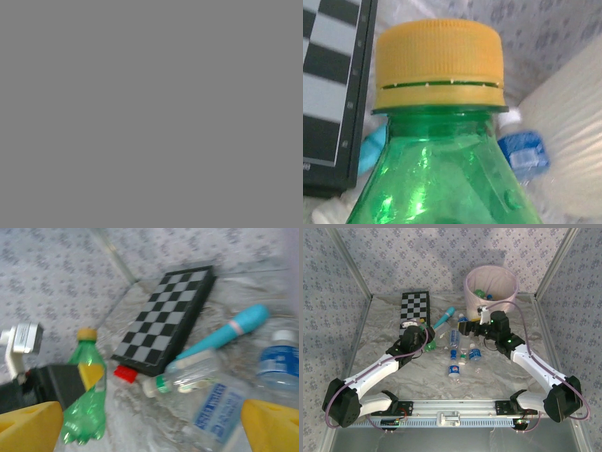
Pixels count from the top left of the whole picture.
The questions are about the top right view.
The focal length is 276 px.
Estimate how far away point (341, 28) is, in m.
0.283
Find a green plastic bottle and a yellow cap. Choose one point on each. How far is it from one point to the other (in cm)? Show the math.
Green plastic bottle: pixel (443, 206), depth: about 5.4 cm
Yellow cap: pixel (439, 63), depth: about 5.5 cm
Offset in the image plane: about 2.9 cm
Depth offset = 5.5 - 5.4 = 0.1 cm
Straight-line distance = sqrt(offset in the image plane^2 + depth offset^2) = sqrt(2.9^2 + 0.1^2) = 2.9 cm
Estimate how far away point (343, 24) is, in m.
0.286
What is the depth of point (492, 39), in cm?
6.1
